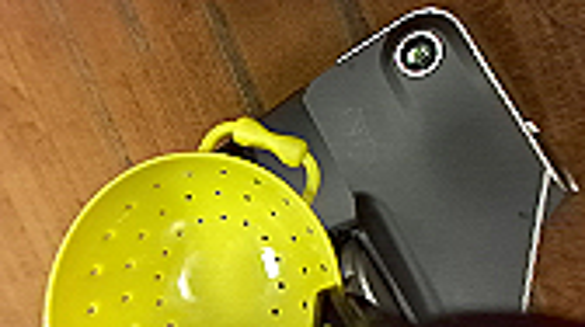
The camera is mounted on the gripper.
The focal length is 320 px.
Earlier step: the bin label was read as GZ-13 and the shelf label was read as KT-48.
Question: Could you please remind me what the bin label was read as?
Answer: GZ-13

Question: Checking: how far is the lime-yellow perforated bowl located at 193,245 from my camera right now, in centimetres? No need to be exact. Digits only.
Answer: 15

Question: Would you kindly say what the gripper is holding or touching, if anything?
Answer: A dark, shiny part at the bottom edge appears to meet the rim of the yellow bowl, but it isn't clear whether it is gripping it.

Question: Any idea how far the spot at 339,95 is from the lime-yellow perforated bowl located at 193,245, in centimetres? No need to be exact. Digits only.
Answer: 35

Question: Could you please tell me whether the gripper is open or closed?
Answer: It can't be clearly told from this view.

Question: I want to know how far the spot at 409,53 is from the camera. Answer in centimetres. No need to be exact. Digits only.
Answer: 39

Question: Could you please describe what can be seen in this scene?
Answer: A bright yellow bowl with small holes and a looped handle sits in the lower left of the view. Beside it is a dark grey, flat-faced object with pale edges and a round, lens-like feature near its top. Behind them is a brown, wood-like surface with dark lines running across it.

